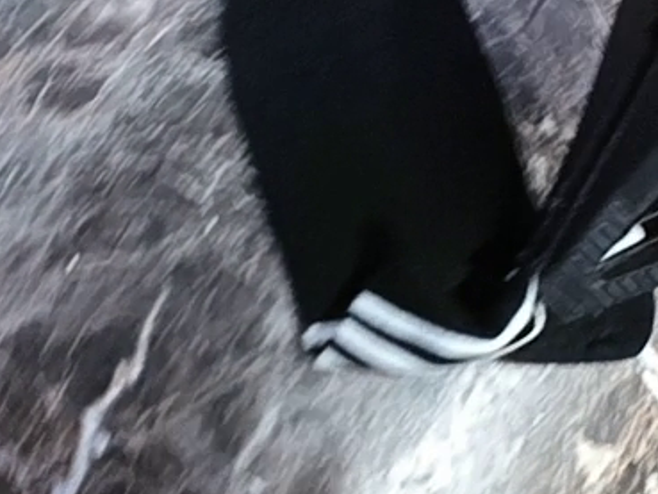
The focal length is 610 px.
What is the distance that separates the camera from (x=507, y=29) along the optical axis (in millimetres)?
178

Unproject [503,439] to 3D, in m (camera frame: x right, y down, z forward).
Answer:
(0.045, 0.051, 0.151)

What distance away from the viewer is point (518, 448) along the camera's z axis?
0.498 ft

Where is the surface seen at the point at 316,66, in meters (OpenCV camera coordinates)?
(-0.004, -0.046, 0.153)

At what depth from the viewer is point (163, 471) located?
12.6cm

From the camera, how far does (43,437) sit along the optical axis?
0.393 ft

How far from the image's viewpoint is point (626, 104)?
4.71 inches

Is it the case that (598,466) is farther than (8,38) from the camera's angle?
Yes

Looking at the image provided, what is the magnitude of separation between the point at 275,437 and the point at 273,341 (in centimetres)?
2.2

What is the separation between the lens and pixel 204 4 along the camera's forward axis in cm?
14.9

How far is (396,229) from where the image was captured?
0.15m

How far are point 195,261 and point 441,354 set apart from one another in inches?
2.32

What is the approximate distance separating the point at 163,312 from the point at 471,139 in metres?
0.09

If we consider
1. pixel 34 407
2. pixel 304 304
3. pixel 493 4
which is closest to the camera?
pixel 34 407

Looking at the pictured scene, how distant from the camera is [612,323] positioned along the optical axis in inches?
6.36

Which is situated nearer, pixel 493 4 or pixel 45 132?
pixel 45 132

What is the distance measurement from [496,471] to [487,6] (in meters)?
0.14

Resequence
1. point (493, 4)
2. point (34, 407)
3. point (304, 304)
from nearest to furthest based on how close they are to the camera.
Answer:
point (34, 407) < point (304, 304) < point (493, 4)

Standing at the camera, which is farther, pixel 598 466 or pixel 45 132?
pixel 598 466

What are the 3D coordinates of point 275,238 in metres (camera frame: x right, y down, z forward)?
(-0.013, -0.002, 0.144)

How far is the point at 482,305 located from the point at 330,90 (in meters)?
0.07

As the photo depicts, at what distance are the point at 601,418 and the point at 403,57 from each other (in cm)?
11.8

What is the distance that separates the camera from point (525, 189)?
16.5 centimetres
